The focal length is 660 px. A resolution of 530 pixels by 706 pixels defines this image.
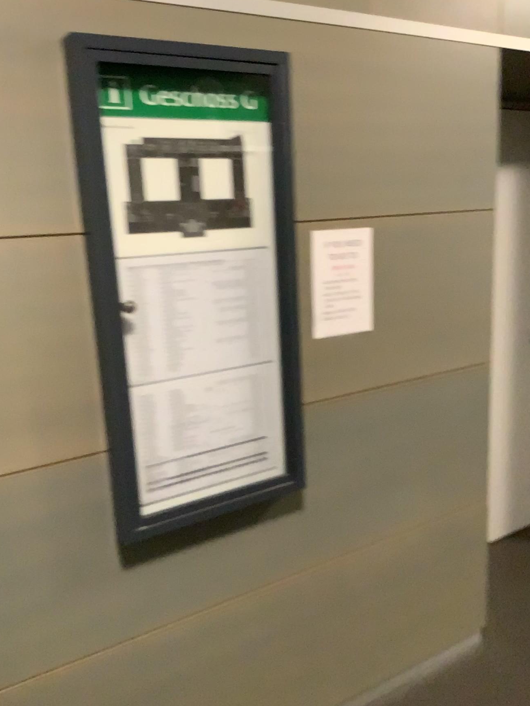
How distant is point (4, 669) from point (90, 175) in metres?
1.13

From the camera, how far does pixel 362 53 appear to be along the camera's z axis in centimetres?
177

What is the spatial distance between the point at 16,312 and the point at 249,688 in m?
1.26

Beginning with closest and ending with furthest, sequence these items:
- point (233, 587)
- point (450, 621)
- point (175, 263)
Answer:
point (175, 263), point (233, 587), point (450, 621)

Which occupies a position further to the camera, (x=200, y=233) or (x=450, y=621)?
(x=450, y=621)

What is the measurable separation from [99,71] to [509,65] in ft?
6.29

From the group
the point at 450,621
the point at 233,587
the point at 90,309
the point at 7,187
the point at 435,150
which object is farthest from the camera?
the point at 450,621

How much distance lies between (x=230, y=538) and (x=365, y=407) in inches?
21.7

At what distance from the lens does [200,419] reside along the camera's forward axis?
1672mm

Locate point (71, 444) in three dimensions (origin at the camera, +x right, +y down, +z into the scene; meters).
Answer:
(-0.44, 0.21, 1.50)

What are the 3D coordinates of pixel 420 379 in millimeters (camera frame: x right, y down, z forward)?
(488, 85, 2069)

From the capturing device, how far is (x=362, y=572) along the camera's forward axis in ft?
6.76

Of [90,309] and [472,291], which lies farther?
[472,291]

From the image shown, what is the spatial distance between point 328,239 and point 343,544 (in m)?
0.92

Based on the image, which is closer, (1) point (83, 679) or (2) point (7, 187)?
(2) point (7, 187)

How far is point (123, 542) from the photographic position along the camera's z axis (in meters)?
1.59

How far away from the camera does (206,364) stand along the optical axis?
5.43 feet

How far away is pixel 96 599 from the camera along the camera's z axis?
5.20 ft

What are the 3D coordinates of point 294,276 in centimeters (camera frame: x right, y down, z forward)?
(8, -20, 170)

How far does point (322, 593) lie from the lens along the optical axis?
198 centimetres

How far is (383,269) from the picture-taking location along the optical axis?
6.30 feet

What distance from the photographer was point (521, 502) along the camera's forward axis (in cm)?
324

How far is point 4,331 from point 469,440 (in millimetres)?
1551
